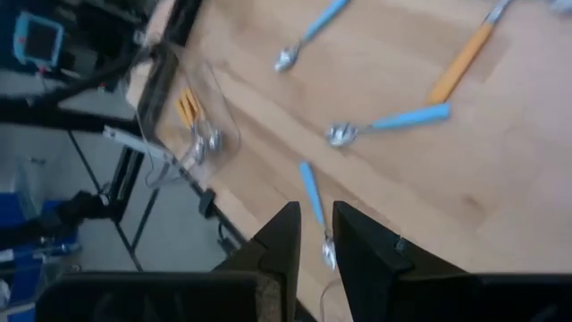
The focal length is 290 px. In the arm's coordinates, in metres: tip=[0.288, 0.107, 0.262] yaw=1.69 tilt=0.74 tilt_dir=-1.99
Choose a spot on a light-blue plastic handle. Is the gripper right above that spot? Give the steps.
Light-blue plastic handle: pixel (425, 115)
Spot straight below the gripper: (447, 178)
Gap right in the image: about -0.022 m
Gap up in the image: about 0.071 m
Image right, in the arm's axes = (cos(yaw), sin(yaw)) = (cos(1.69), sin(1.69)) = (-0.119, 0.993)
Image up, in the arm's axes = (-sin(yaw), cos(yaw)) = (-0.993, -0.119)
Move = gap right * image right + gap up * image up = -0.022 * (-0.119, 0.993) + 0.071 * (-0.993, -0.119) = (-0.068, -0.030) m
Target = tip + move = (0.288, 0.107) + (-0.068, -0.030) = (0.220, 0.077) m
Length of the move = sqrt((-0.068)^2 + (-0.030)^2) = 0.074 m
Lined up (within 0.02 m)? 0.074 >= 0.02, so no
